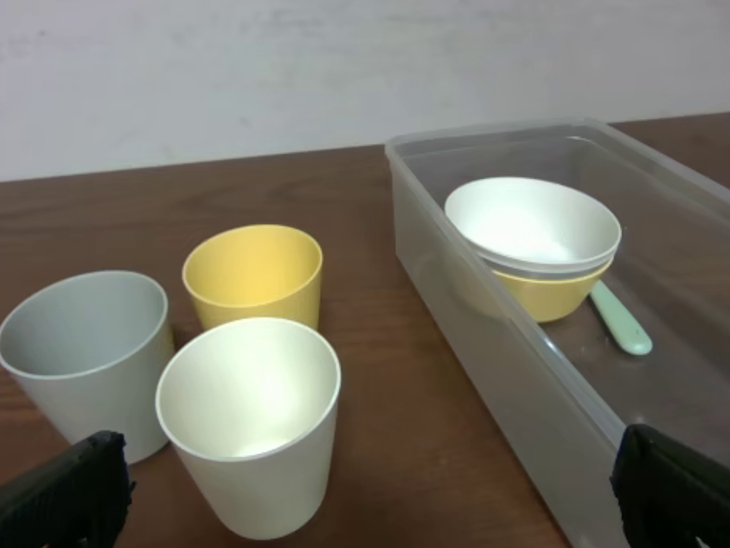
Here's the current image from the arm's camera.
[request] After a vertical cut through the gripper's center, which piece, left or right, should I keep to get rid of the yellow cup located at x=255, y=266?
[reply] right
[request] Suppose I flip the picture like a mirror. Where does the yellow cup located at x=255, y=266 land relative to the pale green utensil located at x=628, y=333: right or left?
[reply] right
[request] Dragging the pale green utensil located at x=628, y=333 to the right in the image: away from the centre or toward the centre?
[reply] away from the centre
